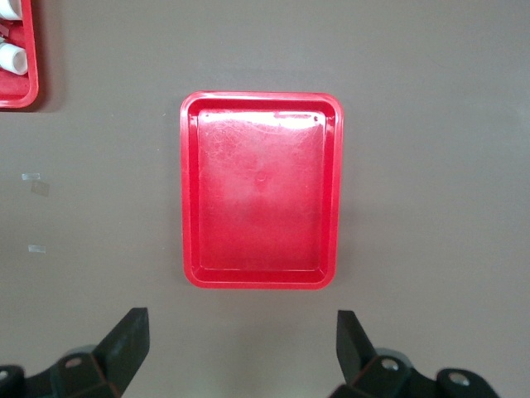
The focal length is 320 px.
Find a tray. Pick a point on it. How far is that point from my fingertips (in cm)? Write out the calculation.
Where the fingertips would meet: at (245, 317), depth ≈ 16.4 cm
Tray: at (262, 152), depth ≈ 55.0 cm
Forward = object depth − fingertip depth = 55.0 − 16.4 = 38.6 cm
Right of the fingertips ≈ 0.2 cm
Down from the fingertips ≈ -14.1 cm
Total distance = √(forward² + right² + down²) = √(38.6² + 0.2² + (-14.1)²) = 41.1 cm
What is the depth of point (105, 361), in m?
0.113
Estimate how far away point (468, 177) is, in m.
0.559
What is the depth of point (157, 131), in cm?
54.5
